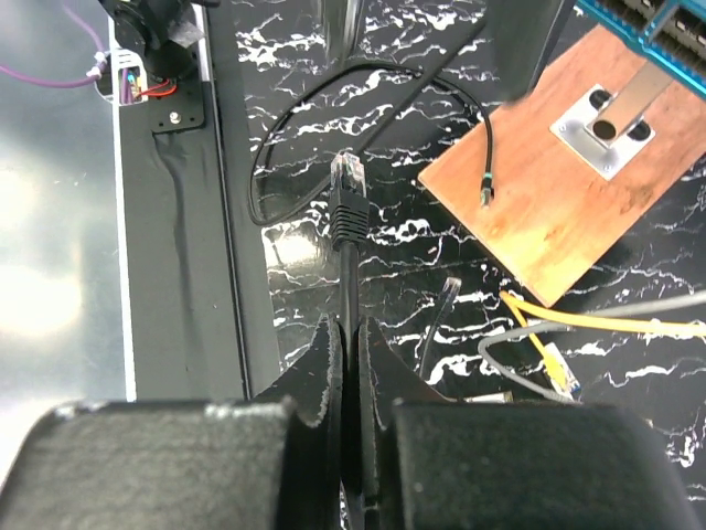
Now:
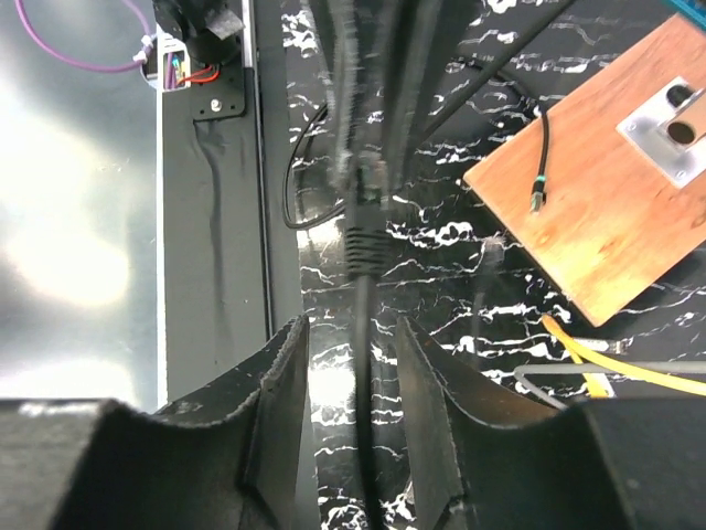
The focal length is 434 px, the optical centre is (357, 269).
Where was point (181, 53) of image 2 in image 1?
[136, 69]
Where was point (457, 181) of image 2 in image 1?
[412, 182]
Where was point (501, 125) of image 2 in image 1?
[448, 129]
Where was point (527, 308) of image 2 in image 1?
[485, 295]
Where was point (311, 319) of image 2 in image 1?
[282, 320]
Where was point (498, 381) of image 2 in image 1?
[463, 365]
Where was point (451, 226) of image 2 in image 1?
[410, 224]
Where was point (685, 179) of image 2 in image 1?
[612, 172]
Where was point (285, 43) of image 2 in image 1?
[240, 58]
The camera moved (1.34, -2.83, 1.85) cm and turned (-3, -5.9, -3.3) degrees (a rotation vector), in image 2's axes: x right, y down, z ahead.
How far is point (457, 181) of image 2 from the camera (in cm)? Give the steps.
In image 1: (412, 182)
Lens distortion: small
With the camera's turn undone = (412, 182) rotated by (3, 5.9, 3.3) degrees = (465, 161)
Shift in y = 161 - 181 = -20 px
Pixels from centre = 161 - 269 = -108 px
Depth = (focal length * move down - pixels from centre * move ahead) / shift = (434 * (-2.83) - (-108) * 1.85) / (-20) = (-1228.22 - (-199.8)) / (-20) = -1028.42 / (-20) = 51.4 cm
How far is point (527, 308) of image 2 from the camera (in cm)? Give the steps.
In image 1: (485, 295)
Lens distortion: small
With the camera's turn undone = (485, 295) rotated by (3, 5.9, 3.3) degrees = (534, 282)
Shift in y = 282 - 308 = -26 px
Pixels from centre = 282 - 269 = 13 px
Depth = (focal length * move down - pixels from centre * move ahead) / shift = (434 * (-2.83) - 13 * 1.85) / (-26) = (-1228.22 - 24.05) / (-26) = -1252.27 / (-26) = 48.2 cm
